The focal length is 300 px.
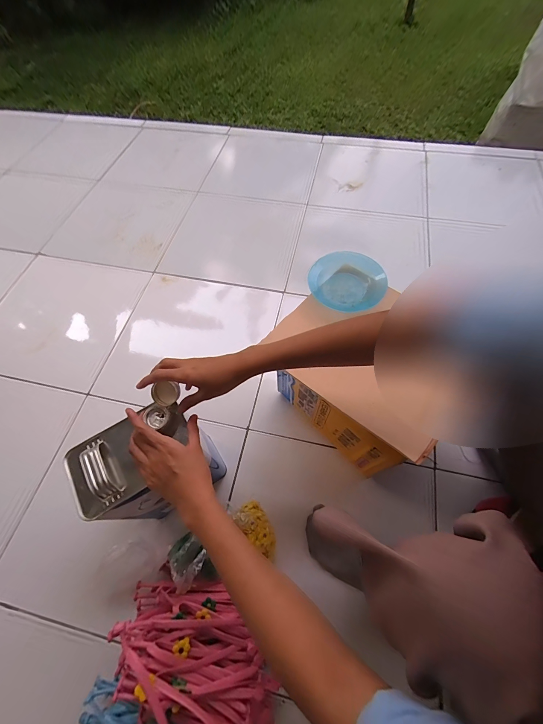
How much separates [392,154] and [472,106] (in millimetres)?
1371

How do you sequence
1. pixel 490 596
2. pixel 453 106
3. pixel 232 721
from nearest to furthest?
pixel 490 596, pixel 232 721, pixel 453 106

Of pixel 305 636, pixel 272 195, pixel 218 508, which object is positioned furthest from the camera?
pixel 272 195

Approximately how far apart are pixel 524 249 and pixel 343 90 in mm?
1445

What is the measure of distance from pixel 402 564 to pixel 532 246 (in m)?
1.341

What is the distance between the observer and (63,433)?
64.8 cm

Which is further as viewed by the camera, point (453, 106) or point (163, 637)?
point (453, 106)

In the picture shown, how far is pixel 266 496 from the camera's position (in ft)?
1.955

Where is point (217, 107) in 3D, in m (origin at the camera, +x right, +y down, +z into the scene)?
(-0.309, -1.445, 1.682)

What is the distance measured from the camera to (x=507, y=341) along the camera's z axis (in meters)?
1.142

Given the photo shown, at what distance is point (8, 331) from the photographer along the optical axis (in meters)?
0.791

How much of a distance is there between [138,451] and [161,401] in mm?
78

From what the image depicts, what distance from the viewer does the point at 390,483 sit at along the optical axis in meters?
0.602

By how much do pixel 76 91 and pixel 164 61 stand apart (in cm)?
57.7

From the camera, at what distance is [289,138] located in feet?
3.763

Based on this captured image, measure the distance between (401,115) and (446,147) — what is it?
76.6cm

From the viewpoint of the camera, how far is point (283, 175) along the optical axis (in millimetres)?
1338

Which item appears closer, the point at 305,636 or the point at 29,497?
the point at 305,636

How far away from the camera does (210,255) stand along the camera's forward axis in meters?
1.262

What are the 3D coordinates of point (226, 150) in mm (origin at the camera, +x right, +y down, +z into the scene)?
(-197, -936, 1309)

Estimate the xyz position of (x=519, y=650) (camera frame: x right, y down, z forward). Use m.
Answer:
(0.149, 0.173, 0.177)

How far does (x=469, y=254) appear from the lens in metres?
1.124

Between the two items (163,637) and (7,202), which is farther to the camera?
(7,202)
